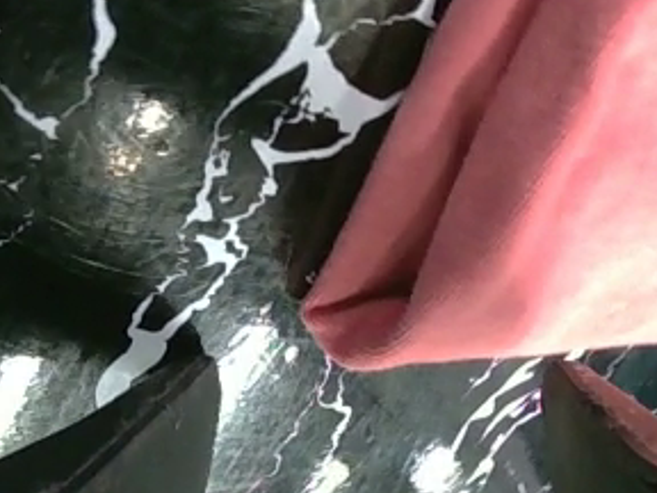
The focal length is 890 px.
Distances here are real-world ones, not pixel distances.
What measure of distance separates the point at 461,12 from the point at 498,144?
0.75 inches

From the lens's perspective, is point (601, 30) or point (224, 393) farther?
point (224, 393)

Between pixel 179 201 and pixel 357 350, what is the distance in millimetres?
40

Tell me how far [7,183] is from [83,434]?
3.2 centimetres

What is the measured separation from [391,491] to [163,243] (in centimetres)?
11.9

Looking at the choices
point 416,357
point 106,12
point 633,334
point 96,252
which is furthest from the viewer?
point 633,334

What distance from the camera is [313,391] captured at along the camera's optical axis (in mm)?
174

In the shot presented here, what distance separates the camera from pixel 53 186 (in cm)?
11.3

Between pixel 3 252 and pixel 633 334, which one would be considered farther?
pixel 633 334

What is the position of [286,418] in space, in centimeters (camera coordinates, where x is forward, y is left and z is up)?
(17.5, 0.8, -3.4)

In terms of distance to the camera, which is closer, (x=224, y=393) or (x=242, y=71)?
(x=242, y=71)

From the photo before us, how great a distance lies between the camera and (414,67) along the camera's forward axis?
0.13 m

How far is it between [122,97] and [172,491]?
5.8 centimetres

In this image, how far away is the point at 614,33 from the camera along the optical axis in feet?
0.37

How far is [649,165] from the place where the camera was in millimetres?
148

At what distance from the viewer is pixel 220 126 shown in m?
0.12

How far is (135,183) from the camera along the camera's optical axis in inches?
4.70

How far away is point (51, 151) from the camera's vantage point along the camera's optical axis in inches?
4.33

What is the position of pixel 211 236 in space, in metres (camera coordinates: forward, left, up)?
(0.133, 0.017, 0.001)

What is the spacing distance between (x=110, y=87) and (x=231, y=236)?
3.4 cm

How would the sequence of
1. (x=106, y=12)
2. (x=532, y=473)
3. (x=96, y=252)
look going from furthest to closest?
(x=532, y=473) > (x=96, y=252) > (x=106, y=12)

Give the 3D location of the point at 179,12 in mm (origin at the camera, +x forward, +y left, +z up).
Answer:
(106, 17, 27)

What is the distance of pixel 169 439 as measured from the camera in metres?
0.13
